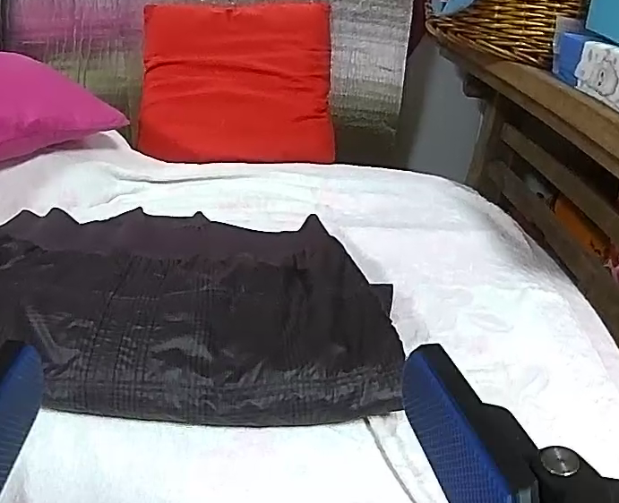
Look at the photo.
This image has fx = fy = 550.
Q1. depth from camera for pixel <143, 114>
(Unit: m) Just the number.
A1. 1.018

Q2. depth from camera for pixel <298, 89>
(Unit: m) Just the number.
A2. 1.067

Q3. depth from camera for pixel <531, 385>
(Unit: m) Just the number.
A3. 0.545

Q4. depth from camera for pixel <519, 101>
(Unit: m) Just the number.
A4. 0.838

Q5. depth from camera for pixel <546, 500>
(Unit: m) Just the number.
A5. 0.078

